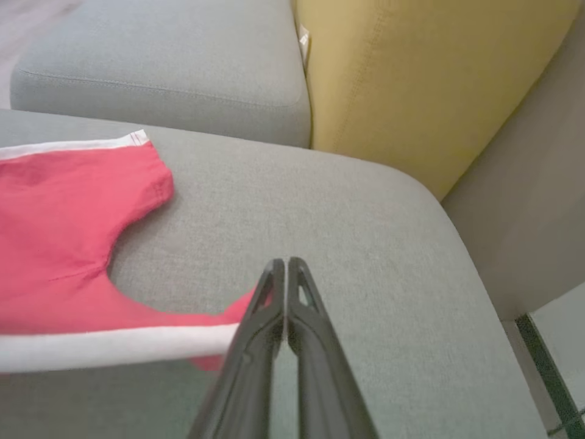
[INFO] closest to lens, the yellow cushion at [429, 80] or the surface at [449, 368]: the surface at [449, 368]
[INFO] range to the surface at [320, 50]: 68.5cm
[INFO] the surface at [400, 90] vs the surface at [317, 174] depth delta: 8.6cm
